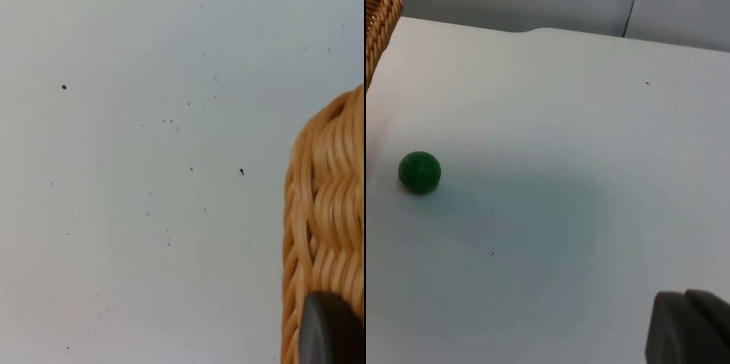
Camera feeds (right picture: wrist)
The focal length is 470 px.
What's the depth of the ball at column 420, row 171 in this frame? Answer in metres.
About 0.479 m.

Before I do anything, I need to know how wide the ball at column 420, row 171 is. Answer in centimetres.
About 4.3 cm.

